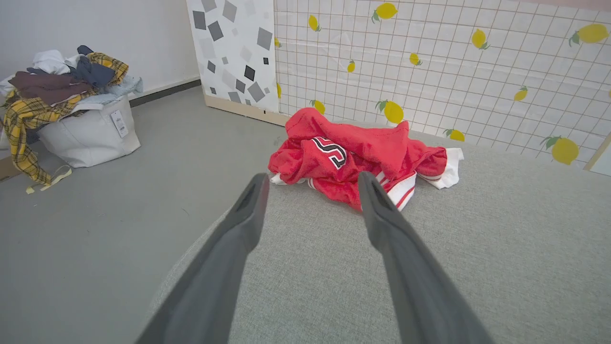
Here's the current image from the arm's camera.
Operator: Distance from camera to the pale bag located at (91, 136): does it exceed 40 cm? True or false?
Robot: true
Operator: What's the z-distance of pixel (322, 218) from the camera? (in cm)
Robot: 28.4
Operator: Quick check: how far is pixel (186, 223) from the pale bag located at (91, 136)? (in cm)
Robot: 59.7
